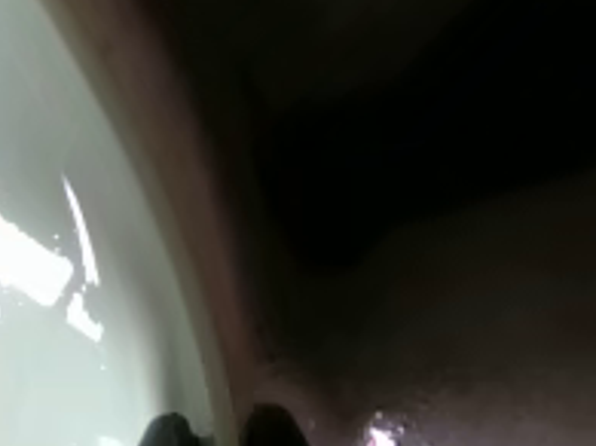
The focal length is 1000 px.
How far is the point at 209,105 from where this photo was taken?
0.087 metres

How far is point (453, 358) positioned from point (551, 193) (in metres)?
0.018

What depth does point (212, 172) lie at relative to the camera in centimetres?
9.0

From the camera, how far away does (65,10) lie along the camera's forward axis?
85 mm

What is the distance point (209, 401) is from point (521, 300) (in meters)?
0.030

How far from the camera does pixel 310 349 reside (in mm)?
96

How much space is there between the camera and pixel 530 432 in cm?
9.9

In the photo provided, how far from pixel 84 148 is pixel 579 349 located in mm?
49

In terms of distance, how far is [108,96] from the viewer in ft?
0.288

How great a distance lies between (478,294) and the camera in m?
0.093

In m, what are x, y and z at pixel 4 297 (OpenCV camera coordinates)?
(-0.029, 0.007, 0.097)

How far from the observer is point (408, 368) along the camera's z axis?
0.096 m

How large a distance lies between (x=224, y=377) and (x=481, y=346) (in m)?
0.024

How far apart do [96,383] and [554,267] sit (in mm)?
45

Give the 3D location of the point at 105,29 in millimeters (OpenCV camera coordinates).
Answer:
(-17, -17, 85)

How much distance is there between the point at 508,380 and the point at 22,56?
0.054 metres

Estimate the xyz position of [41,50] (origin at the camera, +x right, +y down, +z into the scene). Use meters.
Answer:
(-0.023, -0.016, 0.086)

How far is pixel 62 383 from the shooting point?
3.95 inches
